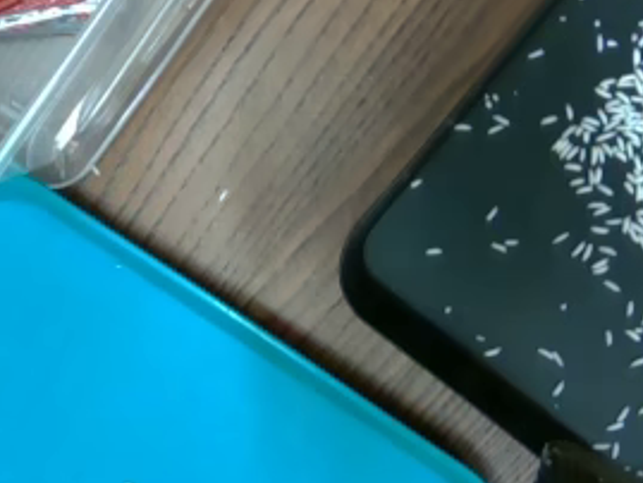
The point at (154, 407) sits 351 mm from the camera.
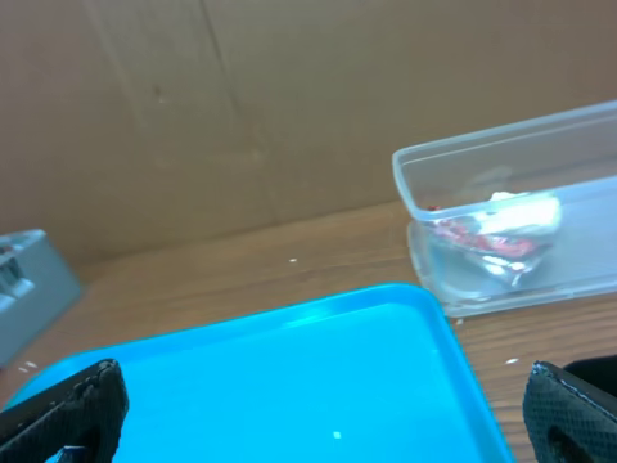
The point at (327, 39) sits 521 mm from the camera.
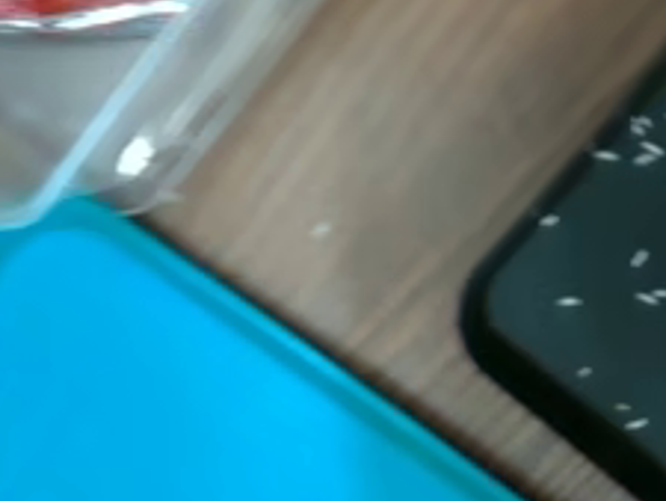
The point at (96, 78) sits 363 mm from the camera.
